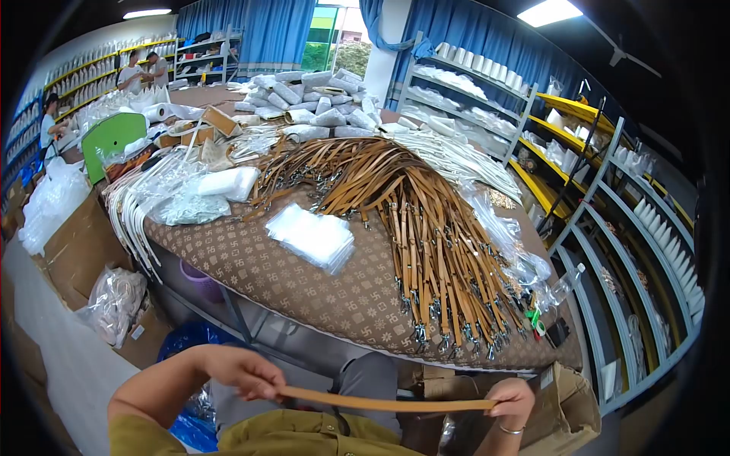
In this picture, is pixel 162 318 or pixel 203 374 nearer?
pixel 203 374

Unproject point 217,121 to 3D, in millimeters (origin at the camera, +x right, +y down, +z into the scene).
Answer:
(-610, -492, 817)

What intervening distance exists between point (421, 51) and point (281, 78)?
2404mm

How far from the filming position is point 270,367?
246 mm

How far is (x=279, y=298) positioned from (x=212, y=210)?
0.338m

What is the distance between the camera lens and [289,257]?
1.816 feet

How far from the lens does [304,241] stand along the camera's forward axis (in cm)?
57.3

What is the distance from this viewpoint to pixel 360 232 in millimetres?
687

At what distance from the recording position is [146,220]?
1.704 ft

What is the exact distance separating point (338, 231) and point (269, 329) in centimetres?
79.9

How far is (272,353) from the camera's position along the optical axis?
89.8 cm

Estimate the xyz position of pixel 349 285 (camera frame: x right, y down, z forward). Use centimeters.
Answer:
(-1.4, 12.2, 53.2)

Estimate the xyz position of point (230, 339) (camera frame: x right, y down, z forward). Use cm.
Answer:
(-56.3, 48.0, 86.0)

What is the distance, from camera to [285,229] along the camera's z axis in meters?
0.591

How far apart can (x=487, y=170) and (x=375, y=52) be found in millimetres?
3111

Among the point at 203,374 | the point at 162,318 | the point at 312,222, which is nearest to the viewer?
the point at 203,374

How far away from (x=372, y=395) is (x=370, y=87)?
433.3 centimetres

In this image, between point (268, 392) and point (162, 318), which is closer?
point (268, 392)

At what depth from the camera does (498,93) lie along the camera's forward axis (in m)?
3.203

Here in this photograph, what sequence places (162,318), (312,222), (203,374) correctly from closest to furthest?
(203,374)
(312,222)
(162,318)

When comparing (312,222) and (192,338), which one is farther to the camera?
(192,338)

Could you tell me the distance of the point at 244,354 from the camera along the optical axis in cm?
24.2

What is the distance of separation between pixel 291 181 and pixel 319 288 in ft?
1.481
